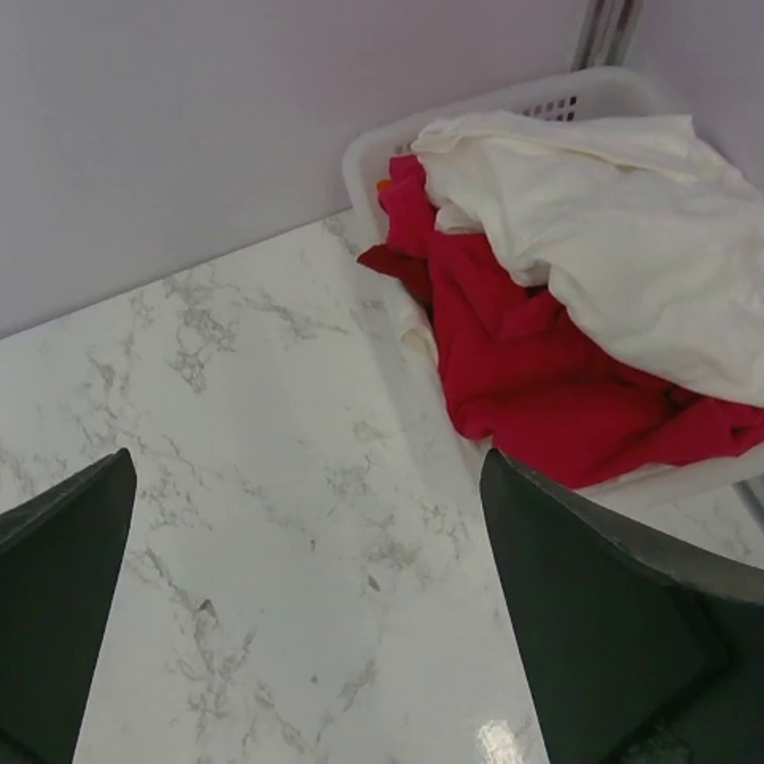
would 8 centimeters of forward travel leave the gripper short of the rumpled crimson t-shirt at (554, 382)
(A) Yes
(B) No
(A) Yes
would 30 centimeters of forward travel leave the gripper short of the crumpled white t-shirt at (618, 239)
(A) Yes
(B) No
(B) No
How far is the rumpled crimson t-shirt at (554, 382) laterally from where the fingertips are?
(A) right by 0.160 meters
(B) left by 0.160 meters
(A) right by 0.160 meters
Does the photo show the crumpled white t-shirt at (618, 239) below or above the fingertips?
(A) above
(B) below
(A) above
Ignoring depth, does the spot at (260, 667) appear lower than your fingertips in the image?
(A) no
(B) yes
(B) yes
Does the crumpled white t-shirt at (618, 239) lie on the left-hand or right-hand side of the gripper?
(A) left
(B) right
(B) right
